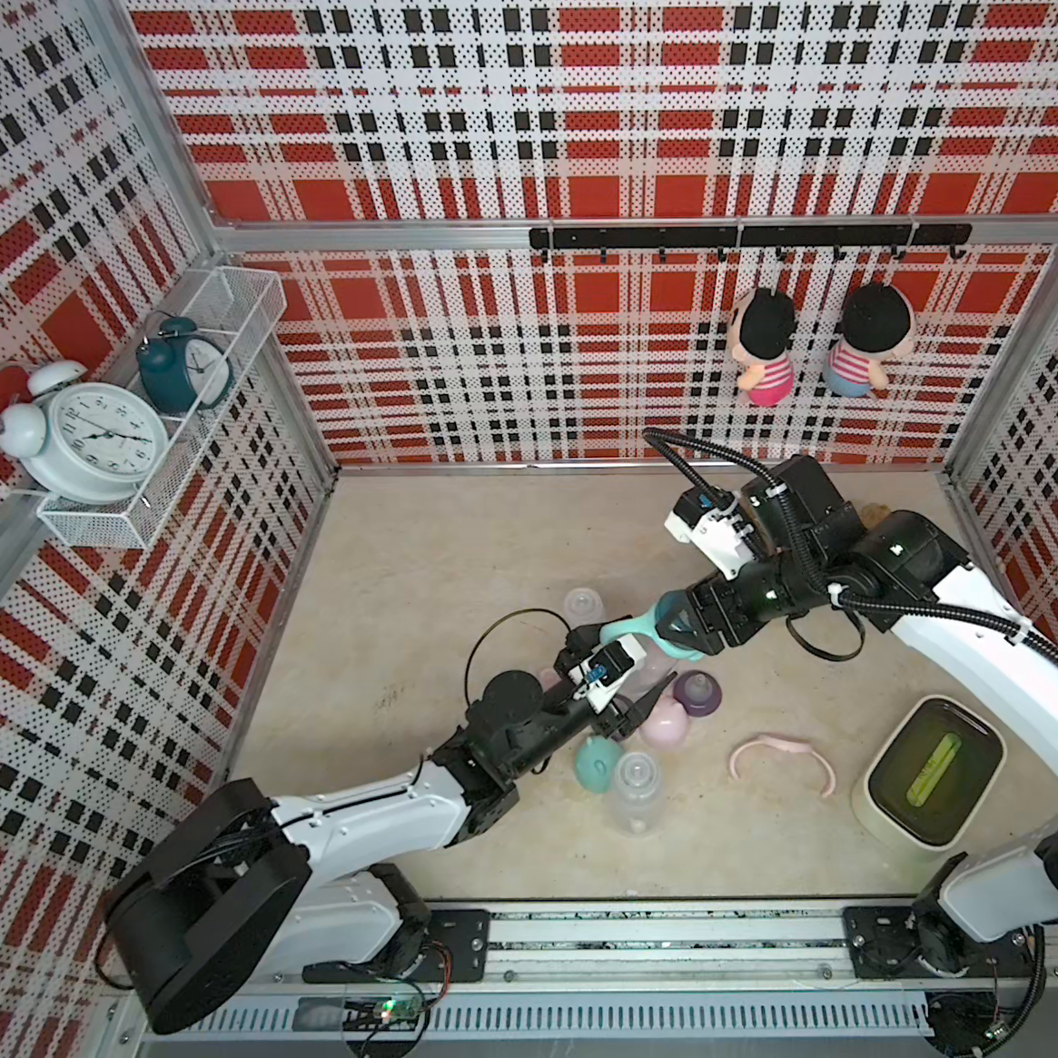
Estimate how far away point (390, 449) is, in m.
1.26
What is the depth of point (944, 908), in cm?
63.9
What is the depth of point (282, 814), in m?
0.47
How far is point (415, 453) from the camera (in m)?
1.28
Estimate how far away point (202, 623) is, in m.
0.92
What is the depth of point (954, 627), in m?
0.46
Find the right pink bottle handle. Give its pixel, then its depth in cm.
(783, 744), 84.9 cm
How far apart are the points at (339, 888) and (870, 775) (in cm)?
59.8
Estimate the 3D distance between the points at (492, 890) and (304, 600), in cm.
54.8
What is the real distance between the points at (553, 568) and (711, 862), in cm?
48.8
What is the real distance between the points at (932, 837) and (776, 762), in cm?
19.9
